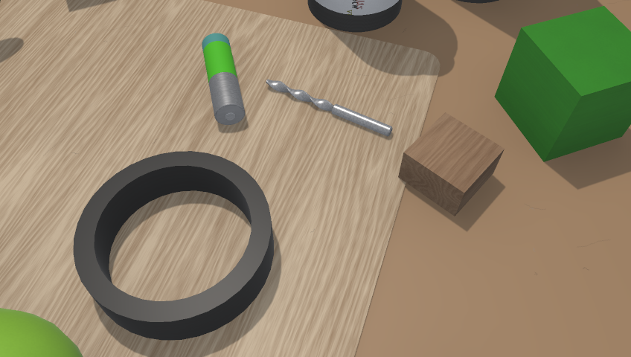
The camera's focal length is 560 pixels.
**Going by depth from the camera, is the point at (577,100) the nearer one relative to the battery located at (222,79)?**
yes

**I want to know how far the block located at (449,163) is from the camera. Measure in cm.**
29.7 centimeters

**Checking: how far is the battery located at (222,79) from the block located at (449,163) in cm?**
14.4 centimeters

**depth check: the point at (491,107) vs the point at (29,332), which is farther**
the point at (491,107)

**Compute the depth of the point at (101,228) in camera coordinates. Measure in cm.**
27.9 centimeters

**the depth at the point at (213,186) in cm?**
30.5 centimeters

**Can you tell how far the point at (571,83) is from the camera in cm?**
28.7 centimeters

